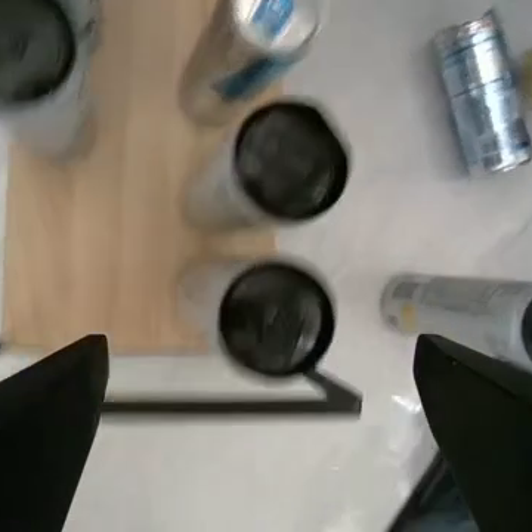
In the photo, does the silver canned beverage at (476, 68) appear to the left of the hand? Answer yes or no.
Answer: No.
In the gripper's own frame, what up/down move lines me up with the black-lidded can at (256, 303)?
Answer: Move 0.030 metres down.
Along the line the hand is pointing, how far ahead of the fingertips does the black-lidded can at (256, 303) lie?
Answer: Close to 0.096 metres.
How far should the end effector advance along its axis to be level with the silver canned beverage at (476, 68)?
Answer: Looks like 0.344 metres.
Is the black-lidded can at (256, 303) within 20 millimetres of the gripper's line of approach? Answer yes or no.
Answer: No.
